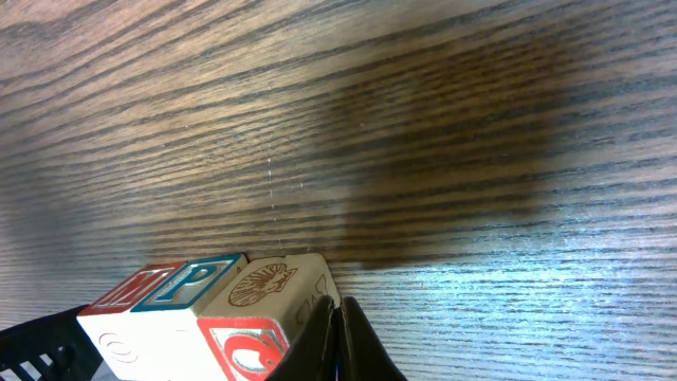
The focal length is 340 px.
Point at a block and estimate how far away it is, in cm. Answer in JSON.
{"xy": [250, 322], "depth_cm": 8.8}
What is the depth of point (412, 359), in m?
0.115
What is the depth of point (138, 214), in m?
0.135
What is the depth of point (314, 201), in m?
0.104
